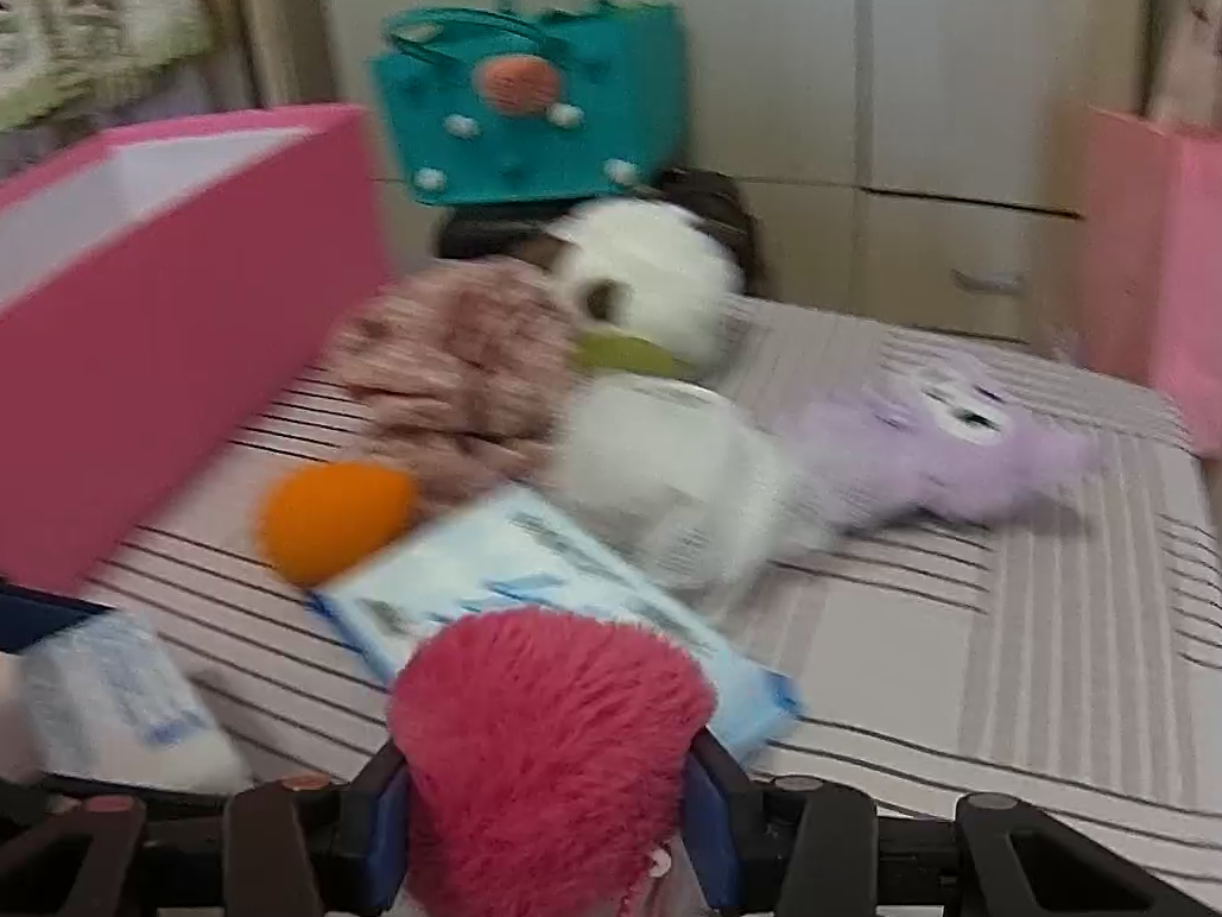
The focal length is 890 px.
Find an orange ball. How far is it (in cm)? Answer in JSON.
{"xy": [322, 518], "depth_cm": 26.9}
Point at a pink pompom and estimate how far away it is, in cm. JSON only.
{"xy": [540, 727], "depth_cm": 12.7}
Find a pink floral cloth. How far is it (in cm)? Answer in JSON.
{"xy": [454, 362], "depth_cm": 29.8}
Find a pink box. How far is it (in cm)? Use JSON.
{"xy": [25, 373], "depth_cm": 25.8}
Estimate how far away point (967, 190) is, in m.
0.954
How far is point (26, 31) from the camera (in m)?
0.900
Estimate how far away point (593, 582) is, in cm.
25.5
